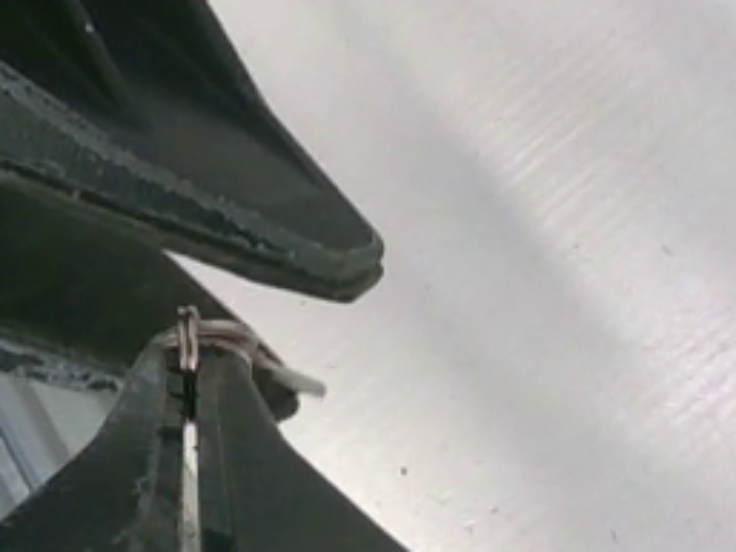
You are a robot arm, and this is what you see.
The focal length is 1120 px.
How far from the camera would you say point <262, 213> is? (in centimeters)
15.0
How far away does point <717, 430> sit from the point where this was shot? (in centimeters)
33.1
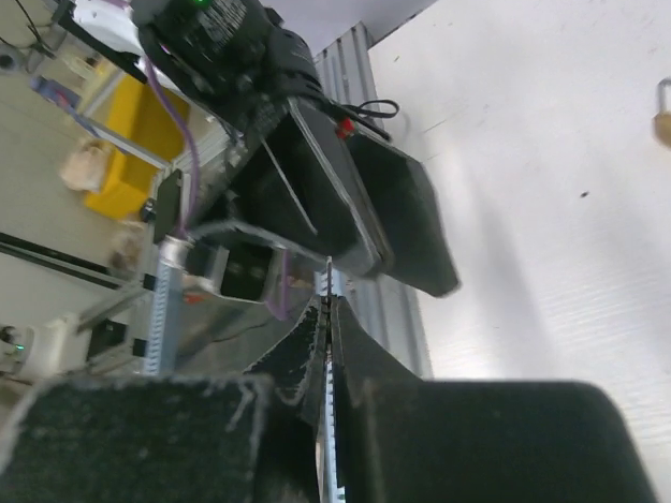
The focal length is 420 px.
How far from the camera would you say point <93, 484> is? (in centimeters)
2.9
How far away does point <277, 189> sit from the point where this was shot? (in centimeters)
19.8
